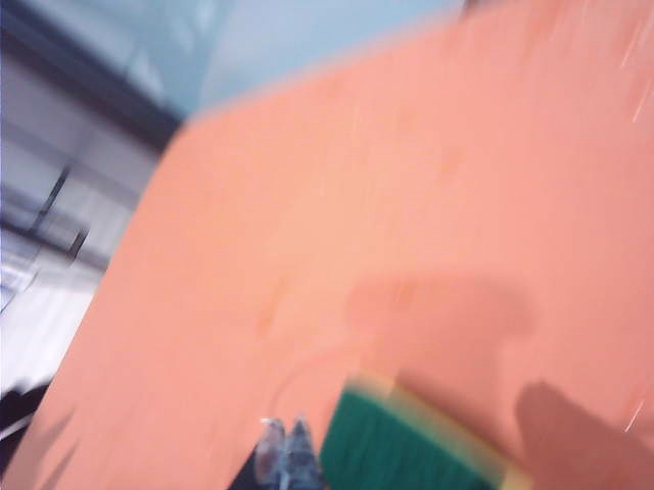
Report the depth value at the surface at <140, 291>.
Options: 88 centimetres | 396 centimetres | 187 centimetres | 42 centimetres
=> 42 centimetres
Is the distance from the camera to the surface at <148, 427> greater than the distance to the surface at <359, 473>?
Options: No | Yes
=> Yes
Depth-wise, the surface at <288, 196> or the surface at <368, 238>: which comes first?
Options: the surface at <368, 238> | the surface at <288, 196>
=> the surface at <368, 238>
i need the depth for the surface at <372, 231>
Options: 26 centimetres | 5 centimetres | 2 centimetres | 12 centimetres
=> 26 centimetres
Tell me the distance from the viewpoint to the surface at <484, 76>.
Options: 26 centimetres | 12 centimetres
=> 26 centimetres
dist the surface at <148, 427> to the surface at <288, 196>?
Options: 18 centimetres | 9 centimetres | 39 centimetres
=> 18 centimetres
